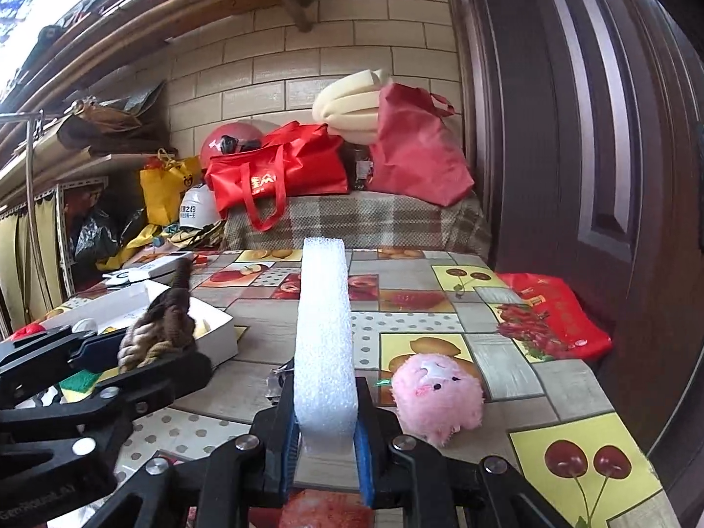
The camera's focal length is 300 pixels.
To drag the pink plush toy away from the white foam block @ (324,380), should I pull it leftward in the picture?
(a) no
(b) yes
a
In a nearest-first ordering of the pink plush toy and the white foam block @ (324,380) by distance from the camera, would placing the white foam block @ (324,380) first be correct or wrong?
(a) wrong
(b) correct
b
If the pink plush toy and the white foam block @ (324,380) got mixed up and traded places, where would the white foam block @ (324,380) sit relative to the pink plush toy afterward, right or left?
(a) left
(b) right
b
